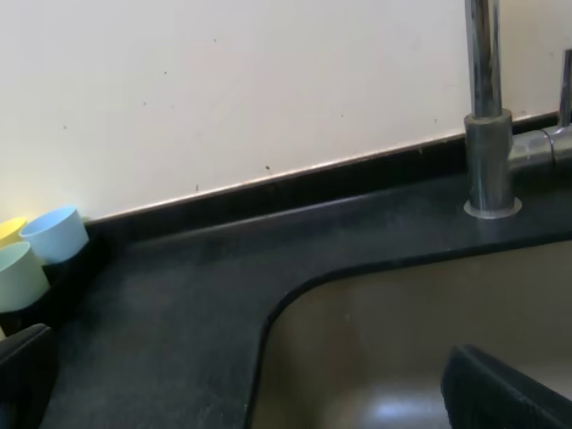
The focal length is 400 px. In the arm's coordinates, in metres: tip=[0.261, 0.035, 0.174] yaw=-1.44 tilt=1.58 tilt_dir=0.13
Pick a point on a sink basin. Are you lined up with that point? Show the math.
Sink basin: pixel (539, 303)
Where the gripper would land, going straight down: below the picture
Offset right in the picture ~ 0.183 m
Offset up in the picture ~ 0.201 m
Picture right, in the arm's axes = (cos(yaw), sin(yaw)) = (cos(-1.44), sin(-1.44)) = (0.130, -0.991)
Picture up, in the arm's axes = (-sin(yaw), cos(yaw)) = (0.991, 0.130)
Move = offset right * picture right + offset up * picture up = 0.183 * (0.130, -0.991) + 0.201 * (0.991, 0.130) = (0.223, -0.155) m
Target = tip + move = (0.261, 0.035) + (0.223, -0.155) = (0.484, -0.120) m
Length of the move = sqrt(0.223**2 + (-0.155)**2) = 0.272 m
Lined up (within 0.02 m)? 0.272 >= 0.02, so no
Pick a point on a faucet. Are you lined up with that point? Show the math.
Faucet: pixel (502, 152)
Where the gripper would land, going straight down: below the picture
Offset right in the picture ~ 0.191 m
Offset up in the picture ~ 0.267 m
Picture right, in the arm's axes = (cos(yaw), sin(yaw)) = (cos(-1.44), sin(-1.44)) = (0.130, -0.991)
Picture up, in the arm's axes = (-sin(yaw), cos(yaw)) = (0.991, 0.130)
Move = offset right * picture right + offset up * picture up = 0.191 * (0.130, -0.991) + 0.267 * (0.991, 0.130) = (0.289, -0.155) m
Target = tip + move = (0.261, 0.035) + (0.289, -0.155) = (0.550, -0.120) m
Length of the move = sqrt(0.289**2 + (-0.155)**2) = 0.328 m
Lined up (within 0.02 m)? 0.328 >= 0.02, so no
